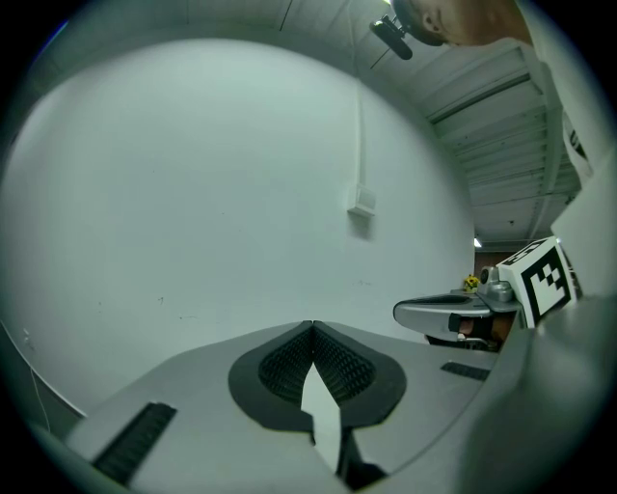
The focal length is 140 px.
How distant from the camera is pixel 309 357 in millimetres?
95

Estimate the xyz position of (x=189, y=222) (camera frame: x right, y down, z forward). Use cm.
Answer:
(-29.6, -6.3, 29.2)

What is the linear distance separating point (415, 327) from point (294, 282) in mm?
308

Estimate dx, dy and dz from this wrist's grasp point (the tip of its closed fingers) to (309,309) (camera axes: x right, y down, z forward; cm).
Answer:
(-1.1, 12.3, 28.9)

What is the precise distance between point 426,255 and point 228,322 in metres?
0.895

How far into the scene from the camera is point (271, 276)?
14.32 inches

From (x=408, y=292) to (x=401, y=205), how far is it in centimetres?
39.8

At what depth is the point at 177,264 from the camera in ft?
0.913

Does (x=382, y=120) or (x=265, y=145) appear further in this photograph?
(x=382, y=120)

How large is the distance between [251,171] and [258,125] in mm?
170

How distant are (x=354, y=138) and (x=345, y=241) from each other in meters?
0.428

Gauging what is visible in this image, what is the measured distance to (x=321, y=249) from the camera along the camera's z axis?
0.419 m

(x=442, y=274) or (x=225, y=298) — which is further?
(x=442, y=274)

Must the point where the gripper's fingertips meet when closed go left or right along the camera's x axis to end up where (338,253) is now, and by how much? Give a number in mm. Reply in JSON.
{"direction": "right", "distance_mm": 77}

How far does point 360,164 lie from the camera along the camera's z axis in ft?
1.604

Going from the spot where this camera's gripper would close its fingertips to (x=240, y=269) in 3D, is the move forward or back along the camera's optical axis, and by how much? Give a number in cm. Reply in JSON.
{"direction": "forward", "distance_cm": 22.6}

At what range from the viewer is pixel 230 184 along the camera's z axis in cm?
33.1

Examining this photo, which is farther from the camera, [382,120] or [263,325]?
[382,120]

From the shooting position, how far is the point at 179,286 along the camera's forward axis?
10.91 inches

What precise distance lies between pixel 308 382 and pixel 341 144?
31.94 inches

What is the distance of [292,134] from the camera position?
15.59 inches

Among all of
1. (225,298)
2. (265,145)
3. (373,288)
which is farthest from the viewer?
(373,288)

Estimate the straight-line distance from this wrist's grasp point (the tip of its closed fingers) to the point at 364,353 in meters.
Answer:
0.051

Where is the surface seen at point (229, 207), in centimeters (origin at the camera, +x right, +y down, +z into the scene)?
(-20.3, -10.1, 33.0)

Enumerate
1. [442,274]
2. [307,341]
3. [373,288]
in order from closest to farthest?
[307,341] → [373,288] → [442,274]

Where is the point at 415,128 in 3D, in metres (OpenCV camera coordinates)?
(0.747, -0.859, 0.734)

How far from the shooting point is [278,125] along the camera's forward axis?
0.379 m
